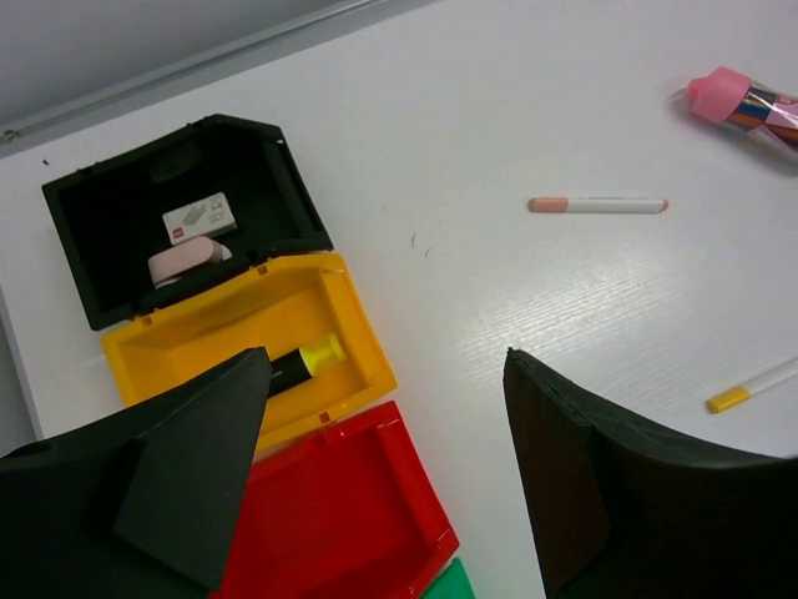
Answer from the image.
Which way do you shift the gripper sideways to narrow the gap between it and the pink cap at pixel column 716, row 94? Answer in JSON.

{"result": "right"}

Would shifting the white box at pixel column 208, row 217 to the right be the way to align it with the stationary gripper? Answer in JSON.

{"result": true}

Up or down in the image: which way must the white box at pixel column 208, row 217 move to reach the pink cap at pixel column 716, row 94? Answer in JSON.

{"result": "up"}

